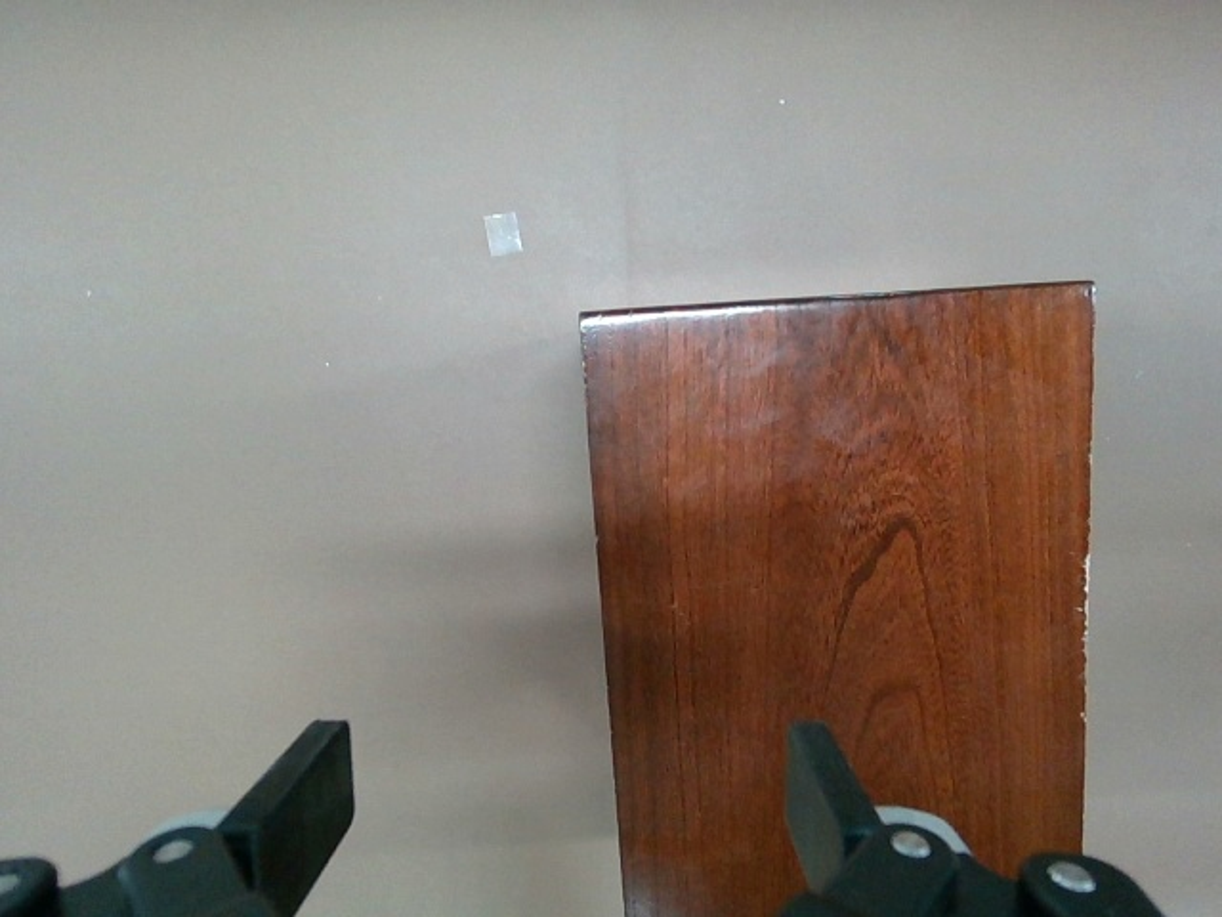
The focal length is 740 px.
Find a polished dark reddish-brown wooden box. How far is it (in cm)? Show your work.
Pixel: (841, 575)
Edge pixels: (604, 635), (1084, 598)
Span in the image = √((1084 - 604)² + (635 - 598)²) = 481 px
Actual span ≈ 25.2 cm
Depth = focal length × actual span / span in the image = 740 × 25.2 / 481 = 38.8 cm
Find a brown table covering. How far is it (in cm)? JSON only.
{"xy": [287, 478], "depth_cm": 57.4}
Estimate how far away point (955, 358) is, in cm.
36.6
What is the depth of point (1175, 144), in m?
0.56
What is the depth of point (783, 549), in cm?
37.6
